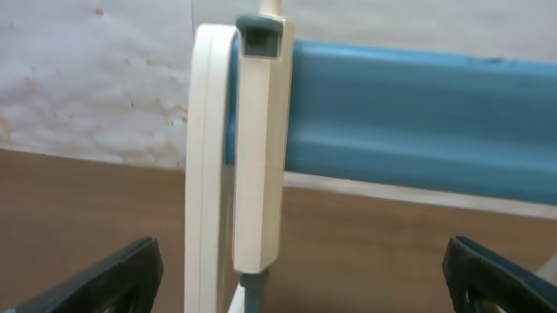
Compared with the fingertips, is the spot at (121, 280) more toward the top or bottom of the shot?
bottom
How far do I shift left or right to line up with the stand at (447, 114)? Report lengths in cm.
7.4 centimeters right
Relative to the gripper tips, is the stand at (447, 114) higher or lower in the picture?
higher
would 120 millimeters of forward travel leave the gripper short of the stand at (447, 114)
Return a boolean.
false
